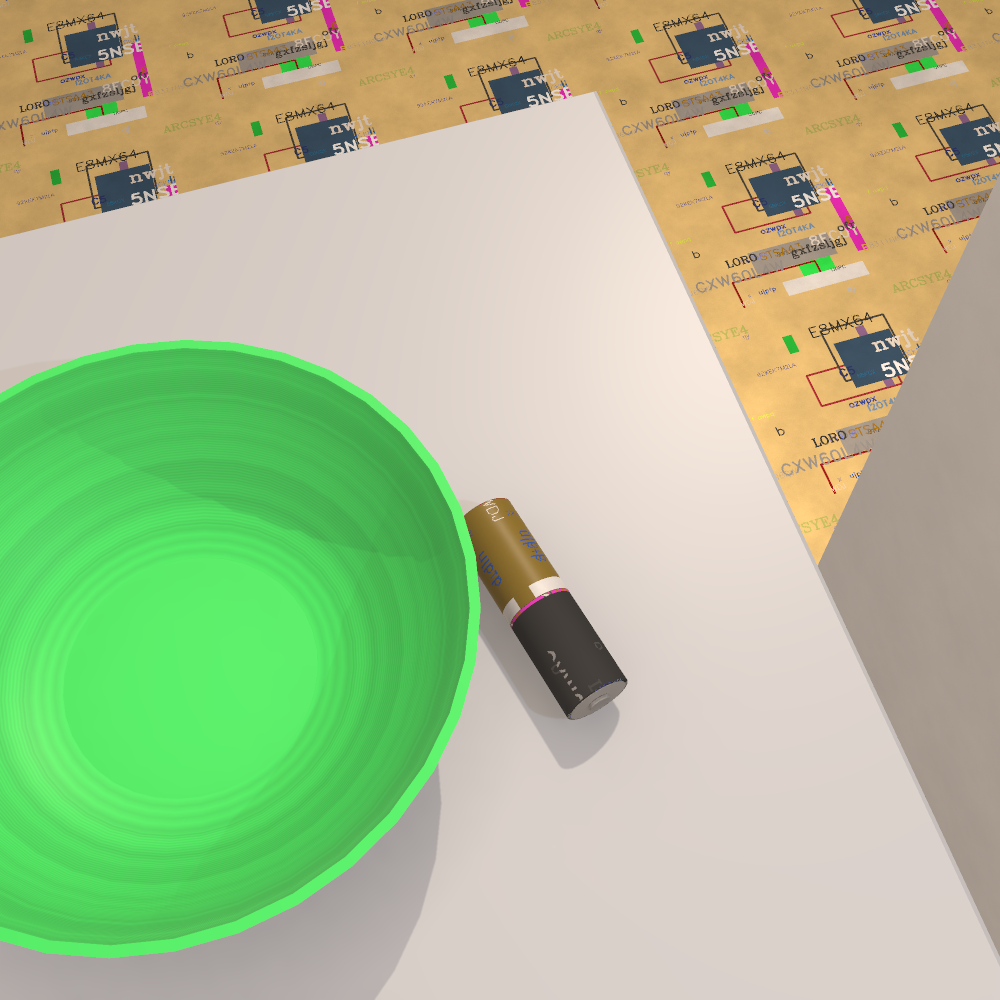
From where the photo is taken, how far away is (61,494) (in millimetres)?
412

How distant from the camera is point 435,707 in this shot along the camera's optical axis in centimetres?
35.9

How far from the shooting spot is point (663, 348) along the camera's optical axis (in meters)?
0.458

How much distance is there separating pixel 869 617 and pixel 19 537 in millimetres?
752

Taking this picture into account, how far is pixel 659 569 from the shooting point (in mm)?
419

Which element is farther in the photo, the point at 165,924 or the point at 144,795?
the point at 144,795

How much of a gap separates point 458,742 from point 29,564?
145 mm

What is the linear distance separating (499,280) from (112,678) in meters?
0.192

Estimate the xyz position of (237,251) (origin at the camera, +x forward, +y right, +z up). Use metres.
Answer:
(0.482, -0.096, 0.091)

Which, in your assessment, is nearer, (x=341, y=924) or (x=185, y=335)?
(x=341, y=924)

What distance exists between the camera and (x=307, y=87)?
1.757 meters

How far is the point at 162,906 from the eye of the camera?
346mm

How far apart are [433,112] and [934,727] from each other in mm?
1107

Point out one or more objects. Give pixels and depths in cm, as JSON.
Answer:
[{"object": "bowl", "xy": [213, 640], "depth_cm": 40.7}]

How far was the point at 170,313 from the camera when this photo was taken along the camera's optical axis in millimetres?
470

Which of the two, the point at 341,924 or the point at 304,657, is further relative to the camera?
the point at 304,657

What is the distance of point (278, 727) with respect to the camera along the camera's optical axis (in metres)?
0.393

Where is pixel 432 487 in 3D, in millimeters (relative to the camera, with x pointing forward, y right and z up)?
(380, -19, 4)
